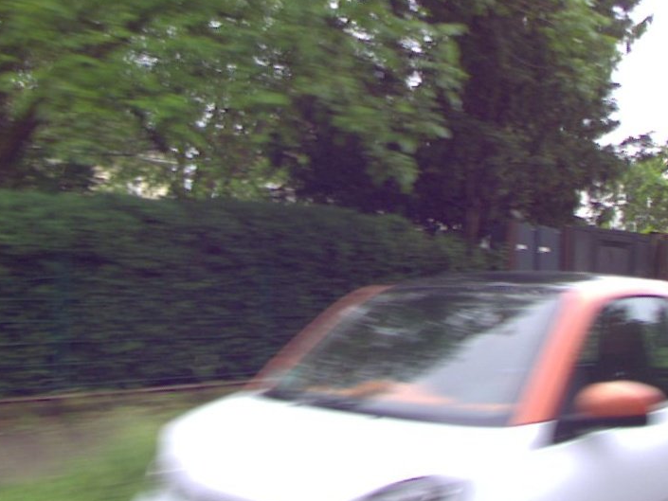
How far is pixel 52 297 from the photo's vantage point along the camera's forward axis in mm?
8759

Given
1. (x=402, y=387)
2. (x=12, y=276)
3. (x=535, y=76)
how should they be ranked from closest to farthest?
(x=402, y=387) → (x=12, y=276) → (x=535, y=76)

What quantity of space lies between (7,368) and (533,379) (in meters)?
5.64

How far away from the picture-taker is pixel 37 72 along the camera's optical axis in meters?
9.22

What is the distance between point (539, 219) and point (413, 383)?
1138 cm

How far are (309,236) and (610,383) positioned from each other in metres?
6.88

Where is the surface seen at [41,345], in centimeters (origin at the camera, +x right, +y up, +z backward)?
(-304, -94, -955)

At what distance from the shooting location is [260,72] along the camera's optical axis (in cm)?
1046

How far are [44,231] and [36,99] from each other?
1.88 metres

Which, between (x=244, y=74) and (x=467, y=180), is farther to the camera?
(x=467, y=180)

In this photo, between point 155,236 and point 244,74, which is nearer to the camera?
point 155,236

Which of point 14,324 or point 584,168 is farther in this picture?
point 584,168

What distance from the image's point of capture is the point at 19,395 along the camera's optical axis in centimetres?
841

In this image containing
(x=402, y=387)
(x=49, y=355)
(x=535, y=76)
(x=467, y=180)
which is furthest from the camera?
(x=467, y=180)

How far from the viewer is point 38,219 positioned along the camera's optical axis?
8565mm

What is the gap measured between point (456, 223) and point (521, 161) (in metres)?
1.39

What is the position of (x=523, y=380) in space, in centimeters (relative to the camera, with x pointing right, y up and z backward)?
(90, -60, -455)

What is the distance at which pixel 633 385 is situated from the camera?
4.13 metres

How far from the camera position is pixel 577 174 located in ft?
50.3

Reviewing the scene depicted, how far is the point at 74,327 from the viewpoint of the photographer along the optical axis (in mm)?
8883

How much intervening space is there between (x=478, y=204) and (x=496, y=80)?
6.51ft

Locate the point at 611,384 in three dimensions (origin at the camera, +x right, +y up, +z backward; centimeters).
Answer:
(119, -56, -414)

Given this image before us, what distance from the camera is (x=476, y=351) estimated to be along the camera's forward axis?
5.05 m
